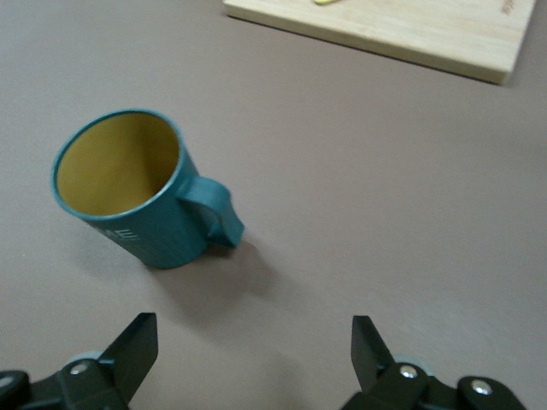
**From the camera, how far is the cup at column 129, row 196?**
26.2 centimeters

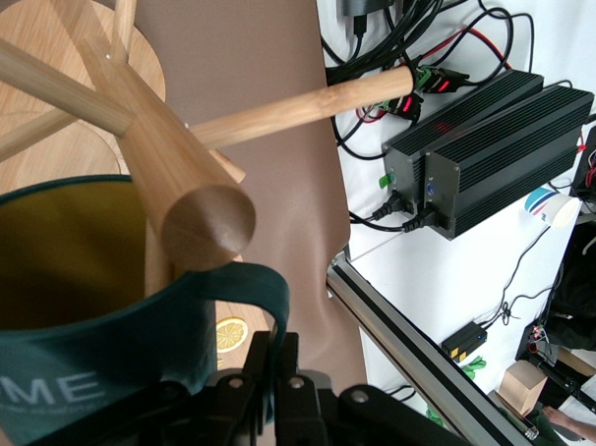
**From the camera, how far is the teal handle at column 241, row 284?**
12.3 centimeters

